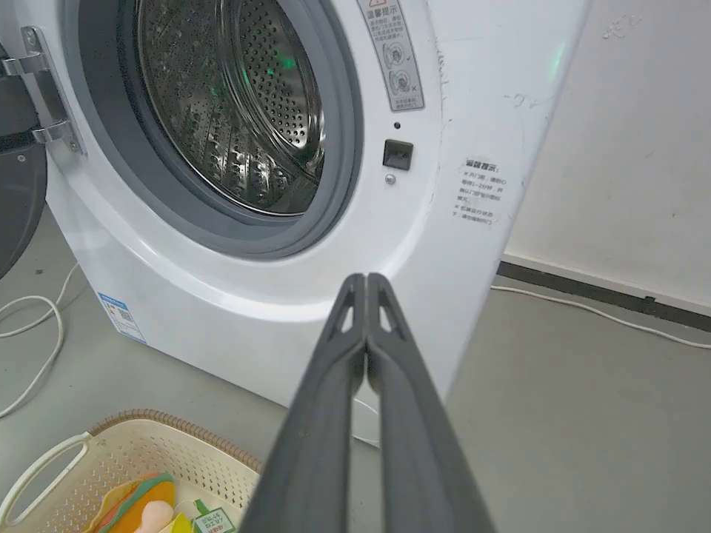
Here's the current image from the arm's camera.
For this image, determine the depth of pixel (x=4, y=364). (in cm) 67.3 cm
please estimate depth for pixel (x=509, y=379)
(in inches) 27.0 in
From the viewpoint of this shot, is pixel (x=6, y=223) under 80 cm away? yes
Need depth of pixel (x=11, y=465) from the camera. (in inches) 21.2 in
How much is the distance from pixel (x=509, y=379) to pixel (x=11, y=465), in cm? 84.3 cm
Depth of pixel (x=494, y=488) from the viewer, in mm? 541 mm
